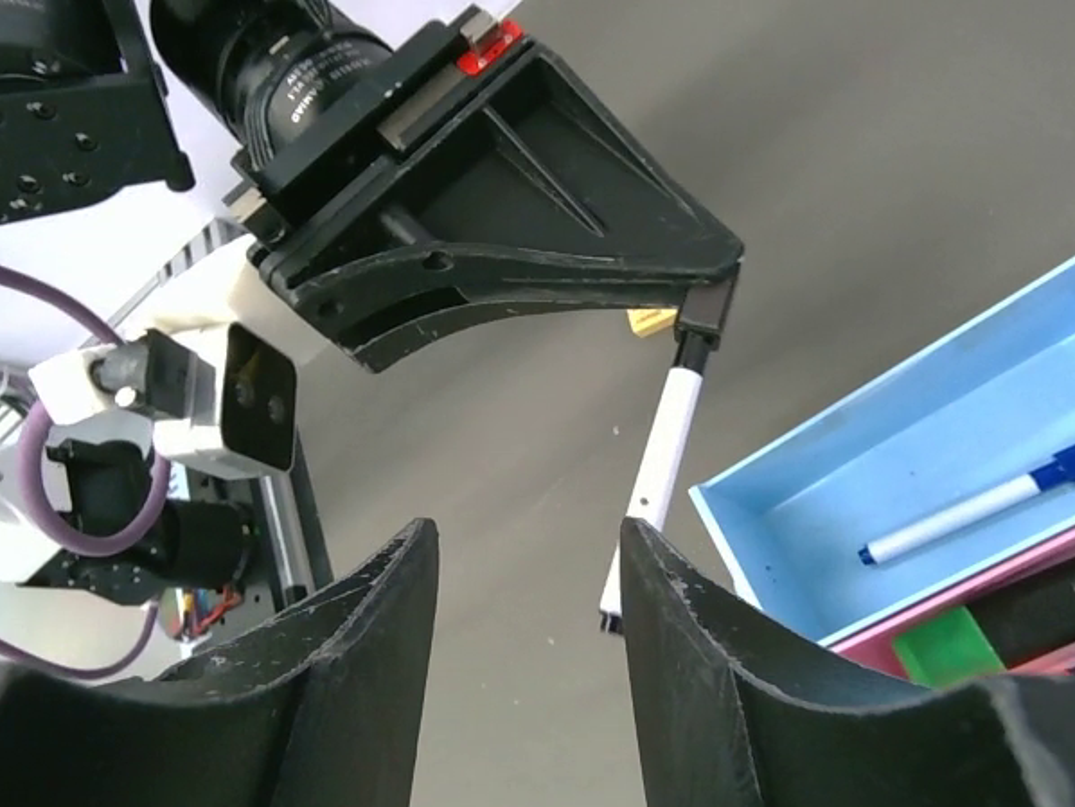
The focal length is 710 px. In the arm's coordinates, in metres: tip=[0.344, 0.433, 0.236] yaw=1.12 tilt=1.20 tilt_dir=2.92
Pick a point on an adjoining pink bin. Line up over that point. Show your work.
Adjoining pink bin: pixel (867, 646)
Spot straight below the gripper: (761, 585)
Gap right in the picture ≈ 0.047 m
Gap up in the picture ≈ -0.026 m
Picture right, in the arm's axes = (cos(yaw), sin(yaw)) = (cos(1.12), sin(1.12)) = (0.436, 0.900)
Picture up, in the arm's axes = (-sin(yaw), cos(yaw)) = (-0.900, 0.436)
Move = gap right * picture right + gap up * picture up = 0.047 * (0.436, 0.900) + (-0.026) * (-0.900, 0.436) = (0.044, 0.031) m
Target = tip + move = (0.344, 0.433) + (0.044, 0.031) = (0.388, 0.464) m
Distance to move = sqrt(0.044^2 + 0.031^2) = 0.054 m
Already lined up (within 0.02 m)? 0.054 >= 0.02, so no
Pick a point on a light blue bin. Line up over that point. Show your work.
Light blue bin: pixel (1023, 381)
Spot straight below the gripper: (761, 585)
Gap right in the picture ≈ 0.115 m
Gap up in the picture ≈ 0.079 m
Picture right, in the arm's axes = (cos(yaw), sin(yaw)) = (cos(1.12), sin(1.12)) = (0.436, 0.900)
Picture up, in the arm's axes = (-sin(yaw), cos(yaw)) = (-0.900, 0.436)
Move = gap right * picture right + gap up * picture up = 0.115 * (0.436, 0.900) + 0.079 * (-0.900, 0.436) = (-0.021, 0.138) m
Target = tip + move = (0.344, 0.433) + (-0.021, 0.138) = (0.323, 0.571) m
Distance to move = sqrt((-0.021)^2 + 0.138^2) = 0.140 m
Already lined up (within 0.02 m)? 0.140 >= 0.02, so no
